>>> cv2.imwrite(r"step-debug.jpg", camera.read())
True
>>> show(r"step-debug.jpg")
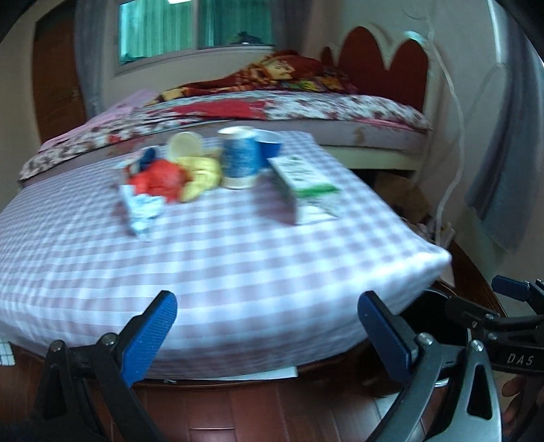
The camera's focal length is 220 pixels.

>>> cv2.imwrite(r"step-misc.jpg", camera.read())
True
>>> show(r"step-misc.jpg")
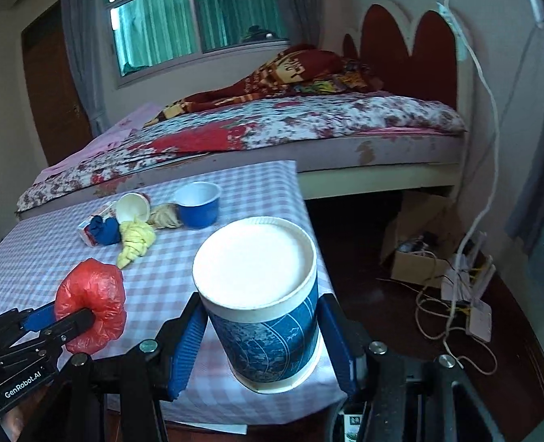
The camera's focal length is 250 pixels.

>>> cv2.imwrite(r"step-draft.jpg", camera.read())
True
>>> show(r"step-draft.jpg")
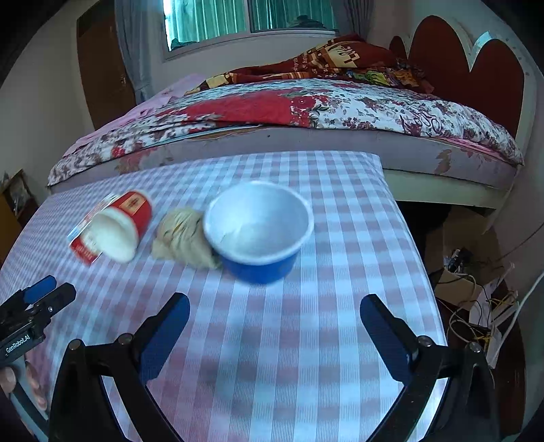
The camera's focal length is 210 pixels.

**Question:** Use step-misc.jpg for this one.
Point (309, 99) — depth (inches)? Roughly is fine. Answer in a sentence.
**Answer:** I'd estimate 43 inches.

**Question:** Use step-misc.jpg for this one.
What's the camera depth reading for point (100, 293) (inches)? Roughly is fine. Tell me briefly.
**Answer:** Somewhere near 6 inches.

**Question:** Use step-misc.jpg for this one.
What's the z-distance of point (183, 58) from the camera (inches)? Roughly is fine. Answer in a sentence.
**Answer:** Point (183, 58) sits about 66 inches away.

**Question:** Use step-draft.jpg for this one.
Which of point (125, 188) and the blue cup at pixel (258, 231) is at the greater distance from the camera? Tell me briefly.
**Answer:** Point (125, 188), by depth.

